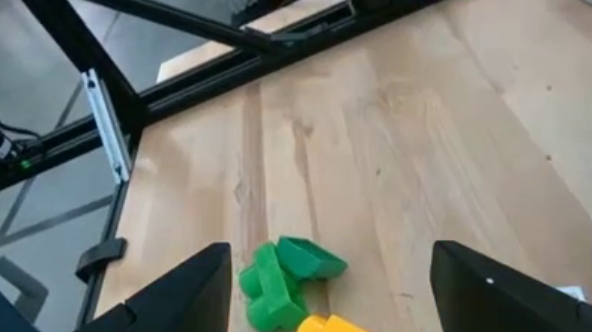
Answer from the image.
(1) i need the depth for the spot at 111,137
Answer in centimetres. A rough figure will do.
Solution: 61 centimetres
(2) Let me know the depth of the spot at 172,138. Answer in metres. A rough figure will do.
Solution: 0.63 metres
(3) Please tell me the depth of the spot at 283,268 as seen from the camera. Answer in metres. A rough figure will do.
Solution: 0.36 metres
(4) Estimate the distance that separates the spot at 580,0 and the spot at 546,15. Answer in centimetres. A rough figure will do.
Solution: 3 centimetres
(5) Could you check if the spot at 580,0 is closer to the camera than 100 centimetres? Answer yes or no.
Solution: yes
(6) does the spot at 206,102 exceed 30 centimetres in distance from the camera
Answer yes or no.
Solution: yes
